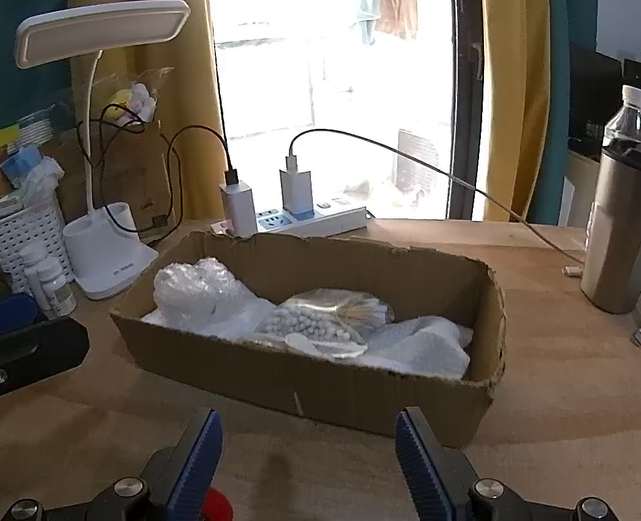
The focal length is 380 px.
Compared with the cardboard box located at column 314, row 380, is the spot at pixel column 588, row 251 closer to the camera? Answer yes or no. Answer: No
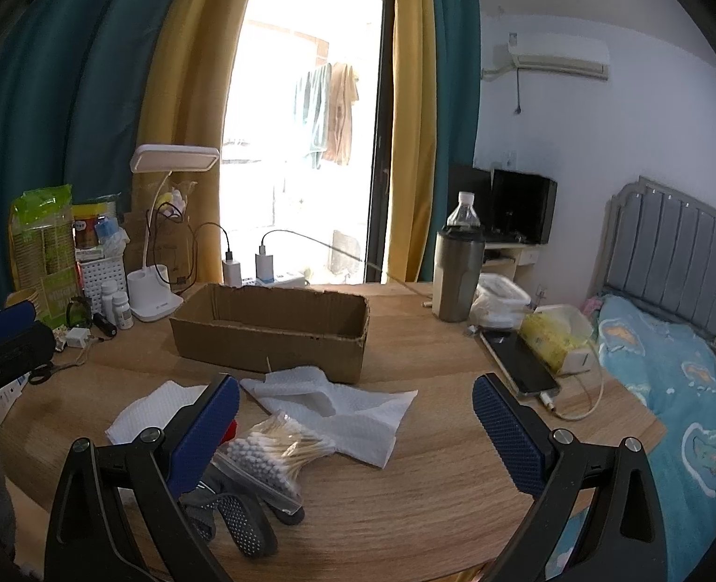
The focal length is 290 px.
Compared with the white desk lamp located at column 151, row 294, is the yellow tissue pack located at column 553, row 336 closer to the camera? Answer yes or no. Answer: Yes
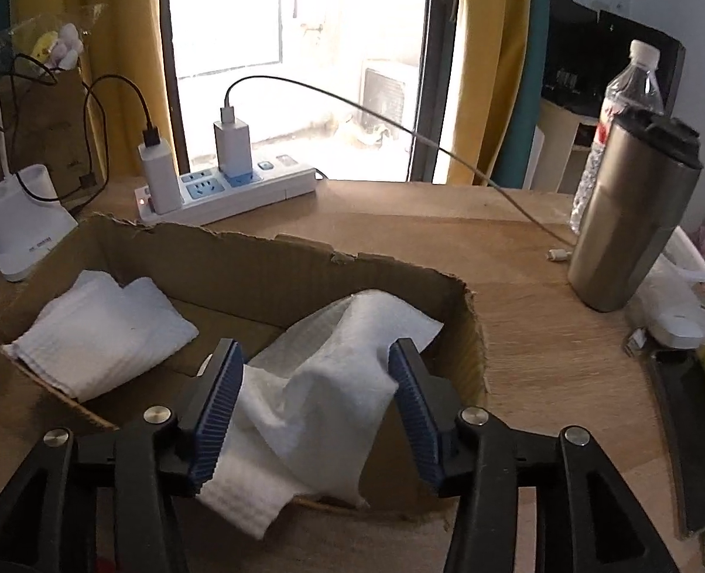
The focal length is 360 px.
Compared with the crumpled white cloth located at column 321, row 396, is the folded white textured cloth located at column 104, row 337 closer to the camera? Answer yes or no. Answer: No
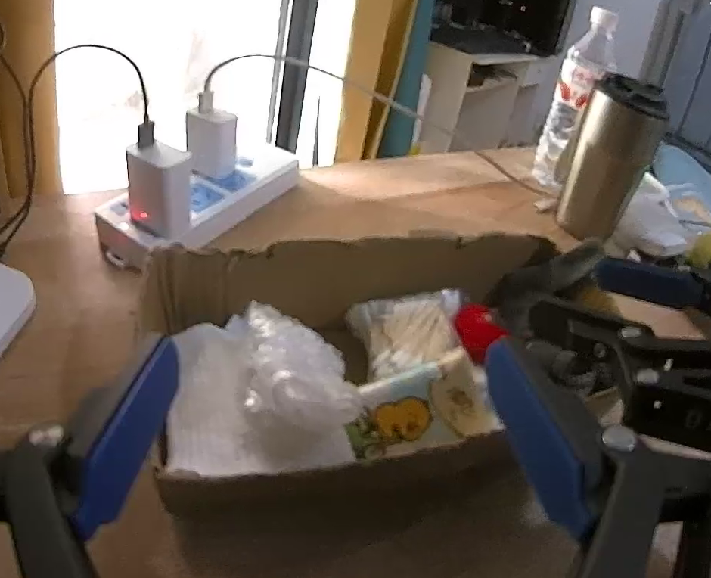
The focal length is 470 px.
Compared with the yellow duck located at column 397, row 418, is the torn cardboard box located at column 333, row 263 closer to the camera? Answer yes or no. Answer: No
